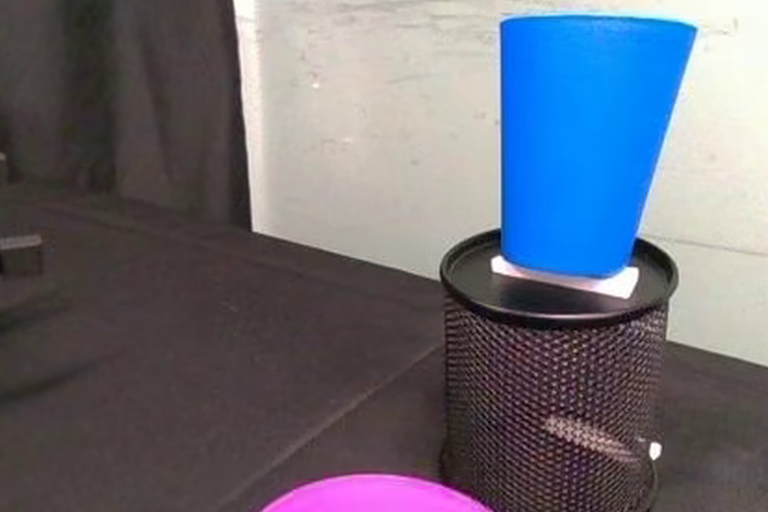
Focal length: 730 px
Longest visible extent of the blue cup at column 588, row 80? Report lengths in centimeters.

8.3

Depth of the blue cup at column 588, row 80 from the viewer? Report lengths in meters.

0.223

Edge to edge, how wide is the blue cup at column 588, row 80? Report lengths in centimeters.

5.0

